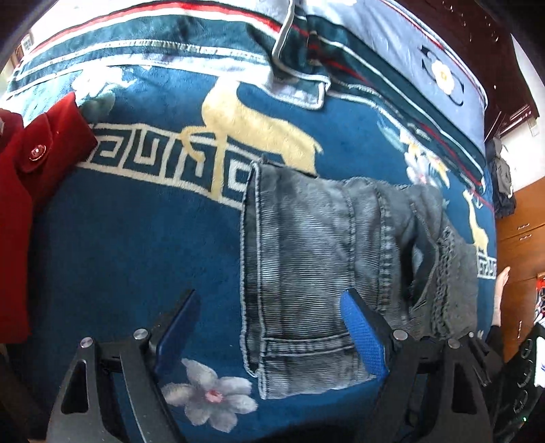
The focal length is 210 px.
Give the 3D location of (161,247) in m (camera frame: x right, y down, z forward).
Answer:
(-0.084, 0.010, 0.149)

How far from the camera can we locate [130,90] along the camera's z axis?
0.580 feet

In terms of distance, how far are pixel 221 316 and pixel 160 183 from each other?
12.2 centimetres

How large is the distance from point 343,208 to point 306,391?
0.419ft

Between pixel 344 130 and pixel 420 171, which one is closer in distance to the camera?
pixel 344 130

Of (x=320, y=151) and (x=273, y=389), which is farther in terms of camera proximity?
(x=320, y=151)

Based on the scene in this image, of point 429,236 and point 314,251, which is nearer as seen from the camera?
point 314,251

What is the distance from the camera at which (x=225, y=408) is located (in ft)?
0.431

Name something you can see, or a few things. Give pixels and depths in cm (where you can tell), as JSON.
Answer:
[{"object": "grey washed jeans", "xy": [324, 266], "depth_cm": 13.3}, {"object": "blue patterned blanket", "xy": [129, 245], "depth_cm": 14.2}, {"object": "red garment", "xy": [24, 191]}]

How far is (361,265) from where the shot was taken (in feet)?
0.450

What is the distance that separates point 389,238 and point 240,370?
0.158 meters

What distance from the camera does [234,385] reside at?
0.455 feet

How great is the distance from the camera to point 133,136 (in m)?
0.164

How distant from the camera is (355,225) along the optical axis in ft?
0.453

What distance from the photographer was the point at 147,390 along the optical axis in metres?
0.040

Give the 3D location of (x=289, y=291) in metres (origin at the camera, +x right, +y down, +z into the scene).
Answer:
(0.012, 0.036, 0.126)

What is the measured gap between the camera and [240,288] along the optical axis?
0.158 metres

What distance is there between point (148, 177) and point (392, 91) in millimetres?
431
